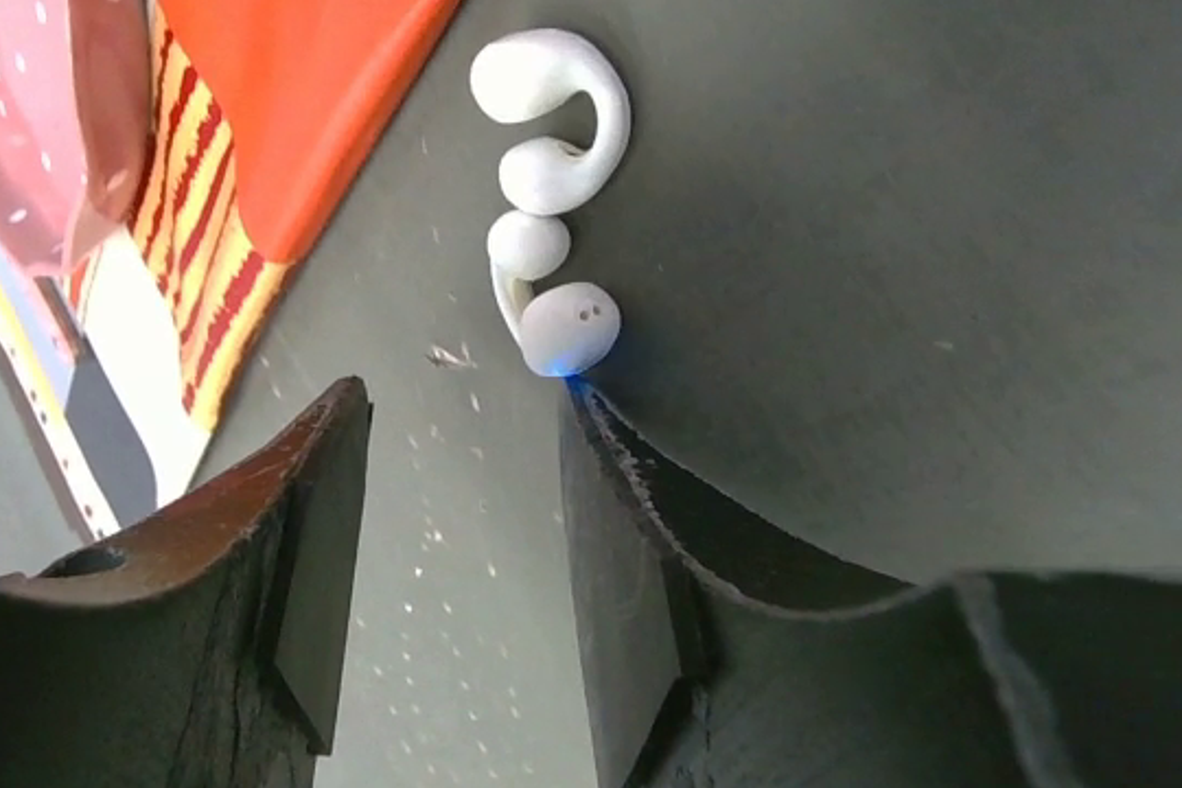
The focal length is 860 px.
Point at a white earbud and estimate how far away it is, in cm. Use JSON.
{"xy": [528, 73], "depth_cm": 12.6}
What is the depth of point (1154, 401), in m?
0.088
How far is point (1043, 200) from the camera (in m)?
0.090
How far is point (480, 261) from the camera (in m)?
0.159
